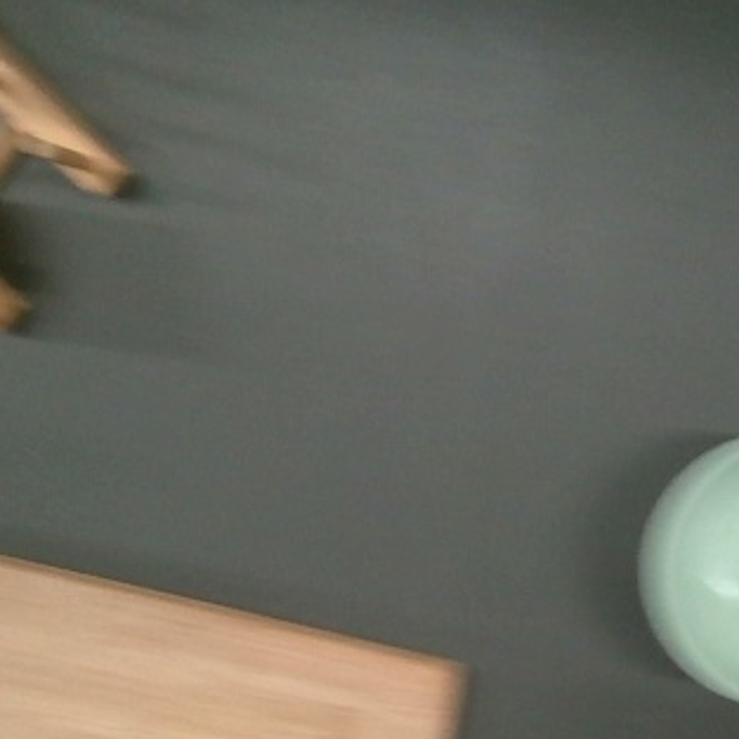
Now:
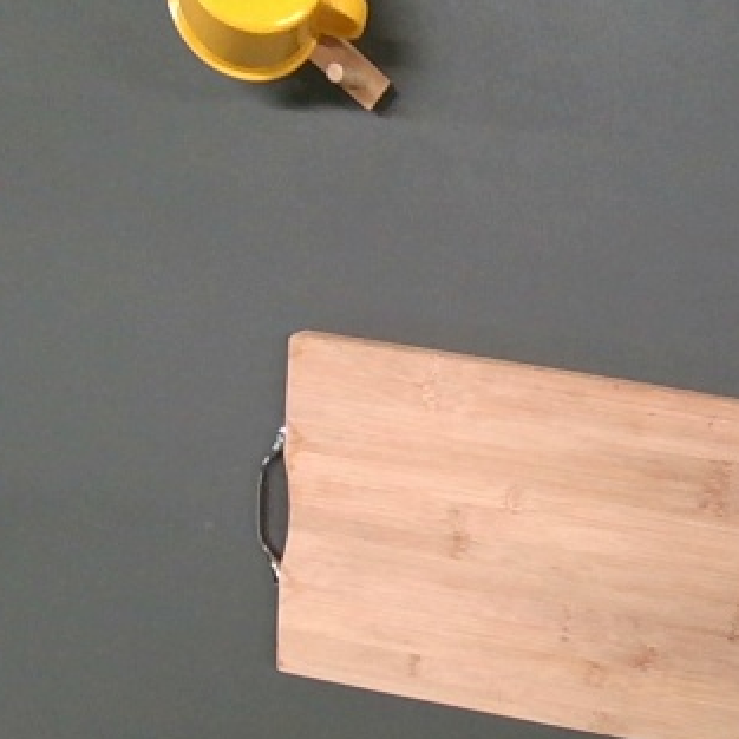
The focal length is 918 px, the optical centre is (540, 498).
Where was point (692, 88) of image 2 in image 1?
[311, 328]
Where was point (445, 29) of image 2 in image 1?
[77, 259]
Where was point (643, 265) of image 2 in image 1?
[268, 498]
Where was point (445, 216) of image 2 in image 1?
[76, 436]
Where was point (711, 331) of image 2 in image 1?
[337, 568]
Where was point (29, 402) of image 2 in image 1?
out of view
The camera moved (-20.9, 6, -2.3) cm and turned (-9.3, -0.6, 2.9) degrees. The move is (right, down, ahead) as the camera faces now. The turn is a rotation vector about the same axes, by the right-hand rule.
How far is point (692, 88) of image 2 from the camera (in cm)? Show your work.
Same point in image 1: (311, 328)
Lens distortion: small
Without the rotation = (311, 328) rotated by (9.3, 0.6, -2.9) degrees = (299, 181)
Disparity in x = 299 - 692 = -393 px
Pixels from centre = 299 - 540 = -241 px
Depth = (focal length * move right - pixels from centre * move ahead) / disparity = (918 * (-20.9) - (-241) * (-2.3)) / (-393) = (-19186.2 - 554.3) / (-393) = -19740.5 / (-393) = 50.2 cm
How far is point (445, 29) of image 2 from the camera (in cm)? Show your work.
Same point in image 1: (77, 259)
Lens distortion: small
Without the rotation = (77, 259) rotated by (9.3, 0.6, -2.9) degrees = (48, 119)
Disparity in x = 48 - 445 = -397 px
Pixels from centre = 48 - 540 = -492 px
Depth = (focal length * move right - pixels from centre * move ahead) / disparity = (918 * (-20.9) - (-492) * (-2.3)) / (-397) = (-19186.2 - 1131.6) / (-397) = -20317.8 / (-397) = 51.2 cm
